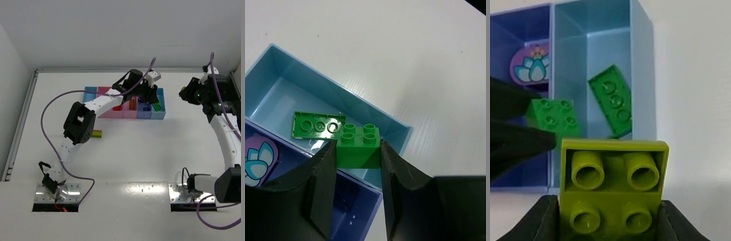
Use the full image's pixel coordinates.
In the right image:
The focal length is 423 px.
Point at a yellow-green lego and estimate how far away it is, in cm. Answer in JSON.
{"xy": [612, 195], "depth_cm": 12.9}
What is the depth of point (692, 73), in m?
0.393
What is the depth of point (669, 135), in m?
0.393
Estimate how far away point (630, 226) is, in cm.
13.2
